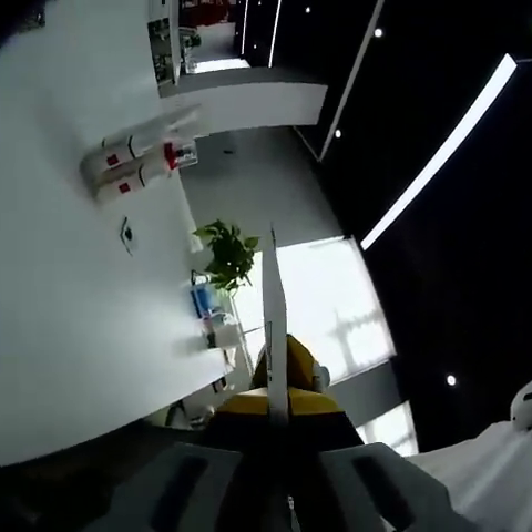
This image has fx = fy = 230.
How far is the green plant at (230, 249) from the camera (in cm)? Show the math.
Physical span ≈ 34.7 cm
Edge pixels: (222, 222), (240, 282)
Span in the image = √((240 - 222)² + (282 - 222)²) = 63 px
Depth = focal length · physical span / span in the image = 230 · 34.7 / 63 = 126.7 cm
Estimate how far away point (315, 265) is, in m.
2.89
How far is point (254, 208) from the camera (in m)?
2.92
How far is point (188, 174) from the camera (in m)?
2.86
